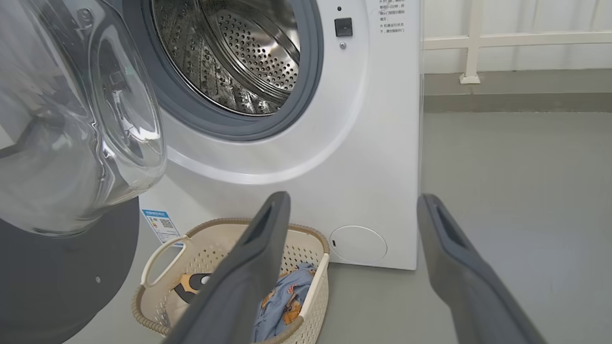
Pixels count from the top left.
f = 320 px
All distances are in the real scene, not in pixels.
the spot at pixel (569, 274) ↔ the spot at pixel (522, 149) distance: 45.2 cm
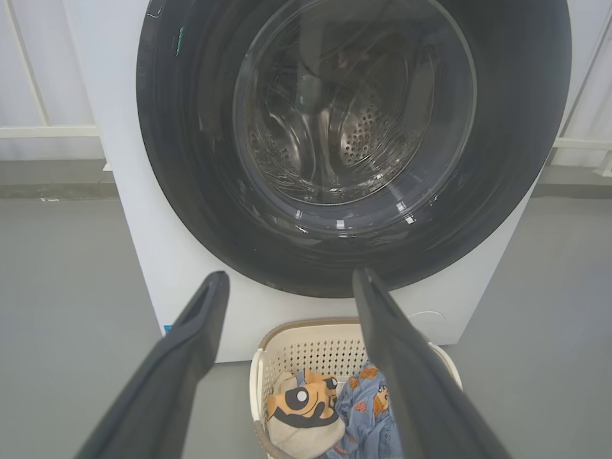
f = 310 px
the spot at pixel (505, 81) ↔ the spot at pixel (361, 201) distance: 22.7 cm
